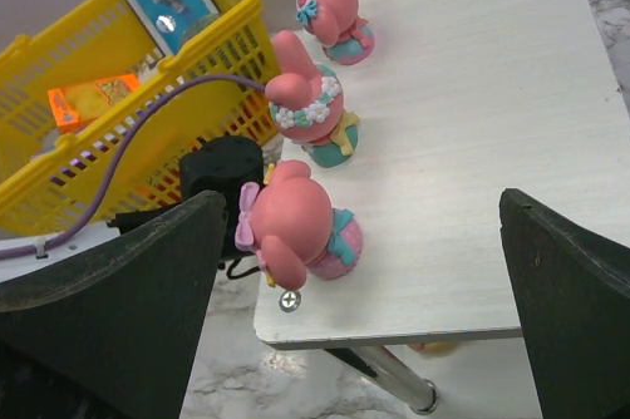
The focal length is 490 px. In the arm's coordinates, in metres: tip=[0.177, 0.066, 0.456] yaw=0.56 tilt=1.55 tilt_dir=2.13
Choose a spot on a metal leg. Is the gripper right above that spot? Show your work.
Metal leg: at (378, 364)
Going straight down, the gripper lands at: (434, 311)
Gap right in the image: about -0.072 m
Gap up in the image: about 0.017 m, after correcting for the viewing angle (in raw pixels, the point is below the landing spot)
Image right, in the arm's axes = (cos(yaw), sin(yaw)) = (cos(0.56), sin(0.56)) = (0.847, 0.531)
Image up, in the arm's axes = (-sin(yaw), cos(yaw)) = (-0.531, 0.847)
Move = gap right * image right + gap up * image up = -0.072 * (0.847, 0.531) + 0.017 * (-0.531, 0.847) = (-0.070, -0.024) m
New position = tip + move = (0.177, 0.066) + (-0.070, -0.024) = (0.107, 0.042) m
Length of the move = sqrt((-0.070)^2 + (-0.024)^2) = 0.074 m
Lined up (within 0.02 m)? 0.074 >= 0.02, so no
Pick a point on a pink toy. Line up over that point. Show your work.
Pink toy: at (294, 230)
Going straight down, the gripper lands at: (434, 311)
Gap right in the image: about -0.048 m
Gap up in the image: about 0.024 m
Image right, in the arm's axes = (cos(yaw), sin(yaw)) = (cos(0.56), sin(0.56)) = (0.847, 0.531)
Image up, in the arm's axes = (-sin(yaw), cos(yaw)) = (-0.531, 0.847)
Move = gap right * image right + gap up * image up = -0.048 * (0.847, 0.531) + 0.024 * (-0.531, 0.847) = (-0.053, -0.005) m
New position = tip + move = (0.177, 0.066) + (-0.053, -0.005) = (0.124, 0.061) m
Length of the move = sqrt((-0.053)^2 + (-0.005)^2) = 0.053 m
Lined up before the move (within 0.02 m)? 0.053 >= 0.02, so no
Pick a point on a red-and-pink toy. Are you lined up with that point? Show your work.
Red-and-pink toy: at (328, 4)
Going straight down, the gripper lands at: (434, 311)
Gap right in the image: about -0.039 m
Gap up in the image: about 0.175 m
Image right, in the arm's axes = (cos(yaw), sin(yaw)) = (cos(0.56), sin(0.56)) = (0.847, 0.531)
Image up, in the arm's axes = (-sin(yaw), cos(yaw)) = (-0.531, 0.847)
Move = gap right * image right + gap up * image up = -0.039 * (0.847, 0.531) + 0.175 * (-0.531, 0.847) = (-0.126, 0.128) m
New position = tip + move = (0.177, 0.066) + (-0.126, 0.128) = (0.051, 0.194) m
Length of the move = sqrt((-0.126)^2 + 0.128^2) = 0.180 m
Lined up (within 0.02 m)? 0.180 >= 0.02, so no
